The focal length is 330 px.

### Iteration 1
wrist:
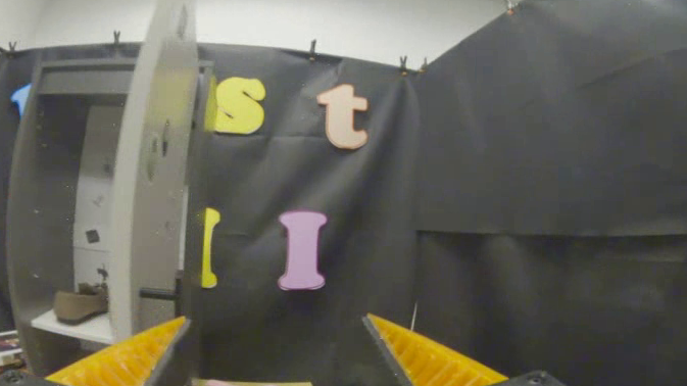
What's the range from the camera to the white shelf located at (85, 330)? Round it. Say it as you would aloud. Forty-seven centimetres
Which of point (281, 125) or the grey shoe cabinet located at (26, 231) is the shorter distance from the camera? The grey shoe cabinet located at (26, 231)
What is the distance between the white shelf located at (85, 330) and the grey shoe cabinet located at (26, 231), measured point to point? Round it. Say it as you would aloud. Twenty-eight centimetres

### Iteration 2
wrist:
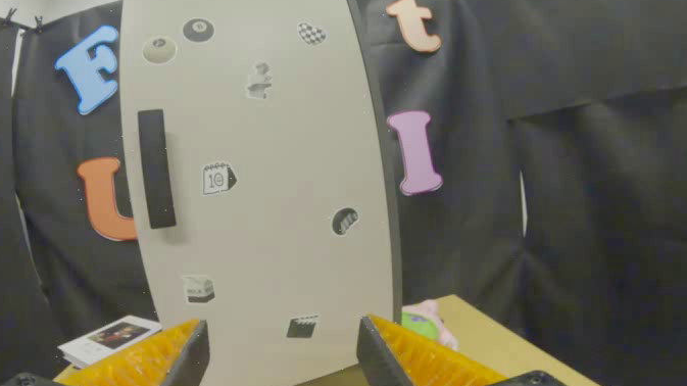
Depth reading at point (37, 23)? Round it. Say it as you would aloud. Sixty-nine centimetres
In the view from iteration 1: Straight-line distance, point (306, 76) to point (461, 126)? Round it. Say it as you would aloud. Sixty centimetres
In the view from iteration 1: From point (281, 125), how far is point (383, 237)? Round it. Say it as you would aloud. Fifty-seven centimetres
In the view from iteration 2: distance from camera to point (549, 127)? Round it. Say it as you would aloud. Ninety-three centimetres
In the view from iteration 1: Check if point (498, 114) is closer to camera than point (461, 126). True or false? True
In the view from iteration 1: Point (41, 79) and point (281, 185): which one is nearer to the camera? Point (41, 79)
